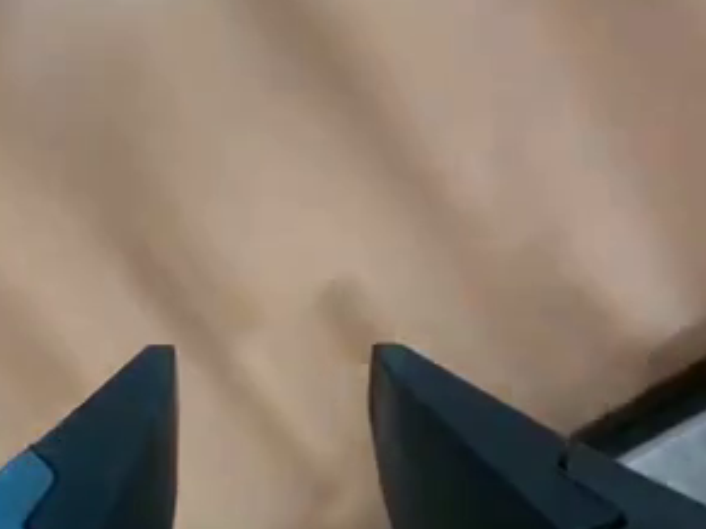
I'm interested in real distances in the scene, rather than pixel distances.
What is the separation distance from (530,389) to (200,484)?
0.118 m

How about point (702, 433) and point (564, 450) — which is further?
point (702, 433)

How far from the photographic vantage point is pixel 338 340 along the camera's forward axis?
0.867 feet

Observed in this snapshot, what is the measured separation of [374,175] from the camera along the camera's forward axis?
0.810 feet

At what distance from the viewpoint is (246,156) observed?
23.8 cm

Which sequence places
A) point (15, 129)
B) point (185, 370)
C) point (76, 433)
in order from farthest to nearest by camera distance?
point (185, 370) → point (15, 129) → point (76, 433)

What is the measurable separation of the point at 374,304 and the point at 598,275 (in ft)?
0.234

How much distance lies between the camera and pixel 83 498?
63 millimetres

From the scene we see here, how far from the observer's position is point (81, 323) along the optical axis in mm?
249

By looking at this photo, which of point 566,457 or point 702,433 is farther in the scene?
point 702,433

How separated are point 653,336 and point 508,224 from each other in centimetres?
6.5

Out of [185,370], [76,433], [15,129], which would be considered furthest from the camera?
[185,370]

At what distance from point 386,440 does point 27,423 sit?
0.627ft

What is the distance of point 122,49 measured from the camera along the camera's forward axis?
0.726 feet

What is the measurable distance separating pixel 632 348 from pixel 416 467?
20.0 cm

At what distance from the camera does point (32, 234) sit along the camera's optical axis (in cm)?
23.6

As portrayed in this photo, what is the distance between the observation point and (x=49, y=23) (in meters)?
0.215

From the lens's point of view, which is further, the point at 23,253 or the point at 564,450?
the point at 23,253

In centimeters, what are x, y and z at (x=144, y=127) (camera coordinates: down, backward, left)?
(-4.1, -23.0, 6.3)

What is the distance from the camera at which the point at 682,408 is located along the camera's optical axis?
27.5 centimetres

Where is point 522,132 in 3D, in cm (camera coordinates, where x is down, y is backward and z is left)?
(-4.0, -24.9, -4.9)

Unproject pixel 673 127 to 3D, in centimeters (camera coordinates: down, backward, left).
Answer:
(-4.1, -25.6, -9.4)
